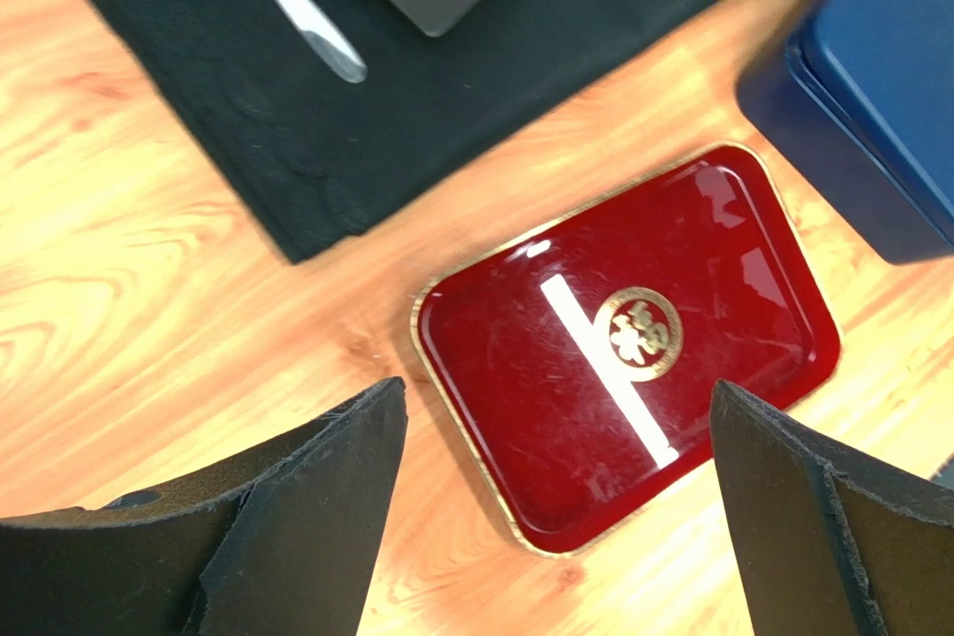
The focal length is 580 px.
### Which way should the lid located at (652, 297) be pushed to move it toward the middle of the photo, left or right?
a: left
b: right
a

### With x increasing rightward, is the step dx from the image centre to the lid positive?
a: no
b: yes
b

